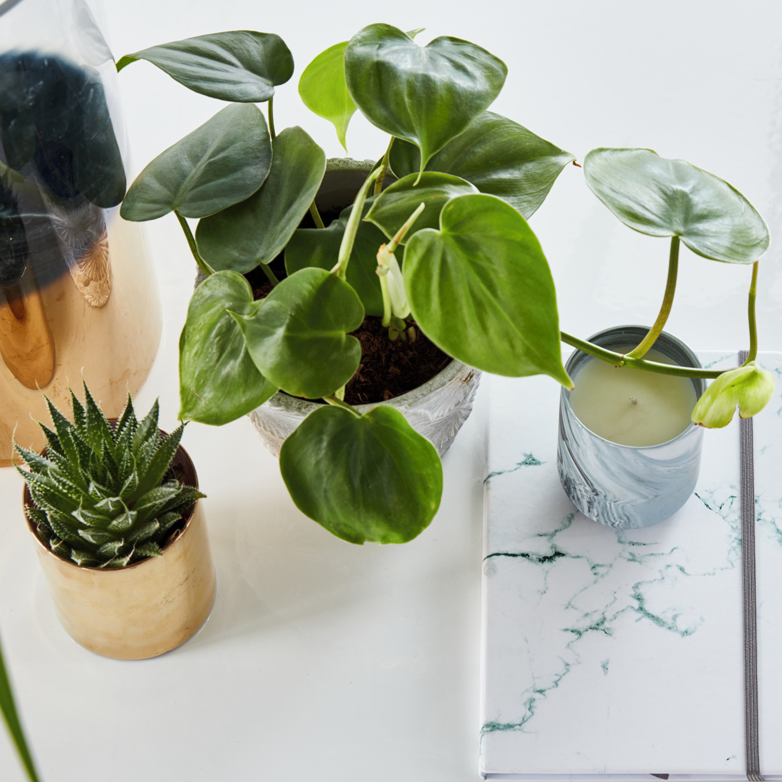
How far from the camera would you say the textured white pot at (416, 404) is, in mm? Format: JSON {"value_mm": 659}
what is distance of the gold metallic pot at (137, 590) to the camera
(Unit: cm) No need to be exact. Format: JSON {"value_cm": 67}
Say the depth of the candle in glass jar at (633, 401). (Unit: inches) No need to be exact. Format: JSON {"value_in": 27}
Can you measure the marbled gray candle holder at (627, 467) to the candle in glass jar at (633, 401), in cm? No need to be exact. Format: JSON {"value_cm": 4}
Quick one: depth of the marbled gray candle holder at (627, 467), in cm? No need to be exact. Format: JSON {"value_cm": 68}
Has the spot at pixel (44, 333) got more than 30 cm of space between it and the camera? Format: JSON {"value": true}
